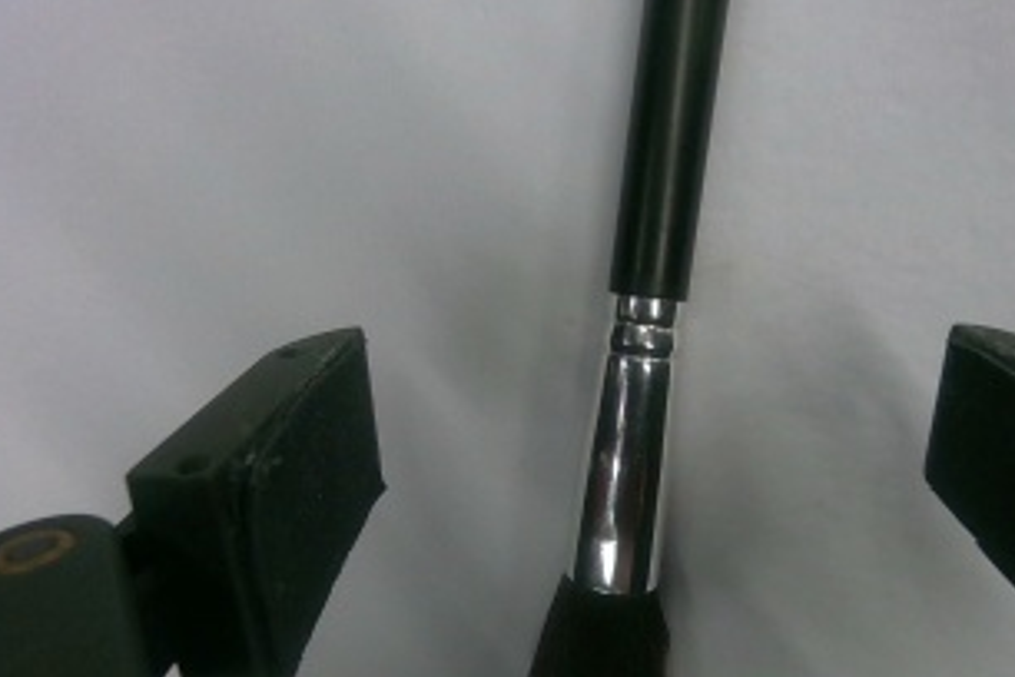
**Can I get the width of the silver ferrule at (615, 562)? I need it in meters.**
0.011 meters

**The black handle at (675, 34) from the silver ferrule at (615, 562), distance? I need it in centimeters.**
7.6 centimeters

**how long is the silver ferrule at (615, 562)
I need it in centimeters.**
4.5 centimeters

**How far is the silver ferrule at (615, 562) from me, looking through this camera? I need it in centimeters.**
11.0 centimeters

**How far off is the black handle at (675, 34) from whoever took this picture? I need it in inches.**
3.8 inches

